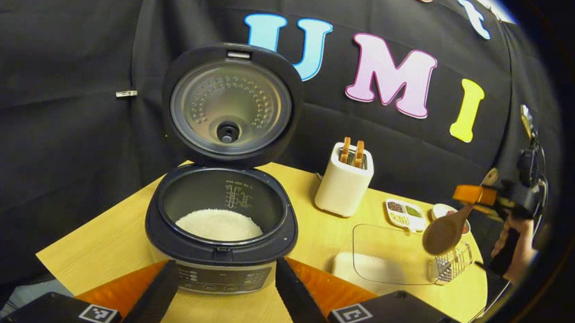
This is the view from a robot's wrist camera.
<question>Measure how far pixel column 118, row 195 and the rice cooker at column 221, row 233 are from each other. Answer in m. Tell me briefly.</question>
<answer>0.804m</answer>
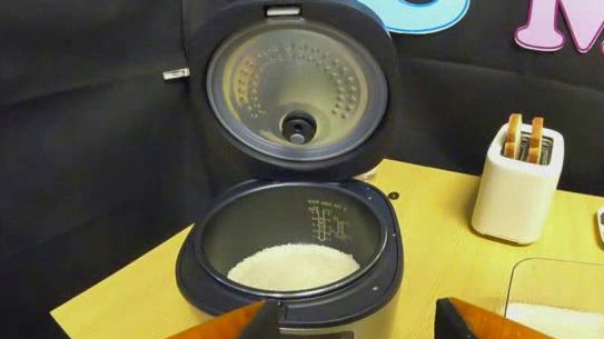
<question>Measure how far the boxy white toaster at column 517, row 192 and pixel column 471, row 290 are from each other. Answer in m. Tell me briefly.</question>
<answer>0.180m</answer>
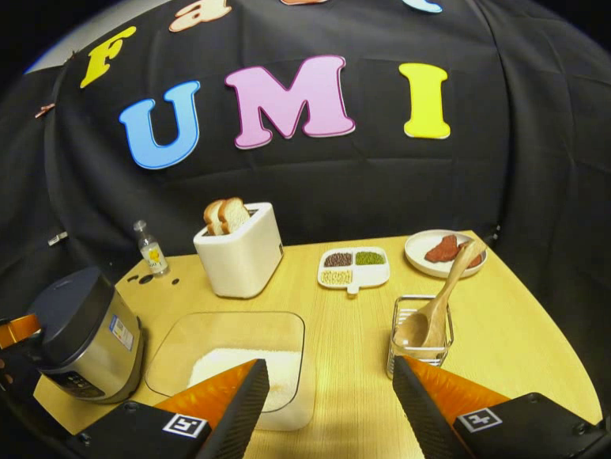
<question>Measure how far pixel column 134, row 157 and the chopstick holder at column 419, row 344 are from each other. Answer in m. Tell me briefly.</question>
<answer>1.030m</answer>
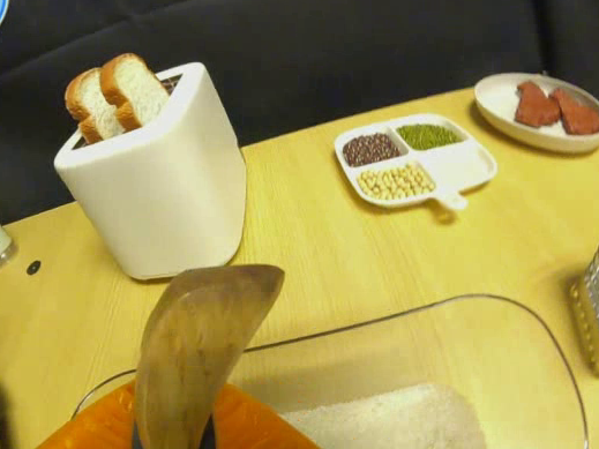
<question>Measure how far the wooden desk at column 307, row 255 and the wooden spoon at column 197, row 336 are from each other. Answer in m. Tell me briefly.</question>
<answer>0.277m</answer>
